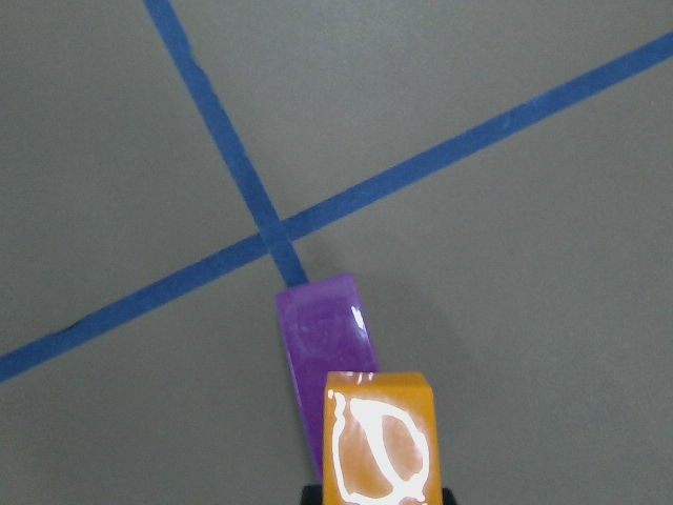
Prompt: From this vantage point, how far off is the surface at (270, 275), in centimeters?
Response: About 20.5 centimeters.

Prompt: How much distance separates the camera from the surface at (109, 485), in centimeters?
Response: About 20.3 centimeters.

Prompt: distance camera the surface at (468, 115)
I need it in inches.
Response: About 8.2 inches.

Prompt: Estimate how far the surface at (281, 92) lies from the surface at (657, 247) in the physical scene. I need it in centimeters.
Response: About 17.3 centimeters.

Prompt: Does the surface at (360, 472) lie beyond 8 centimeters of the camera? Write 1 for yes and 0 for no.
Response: 1

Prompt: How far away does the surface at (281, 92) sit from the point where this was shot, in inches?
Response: About 8.2 inches.

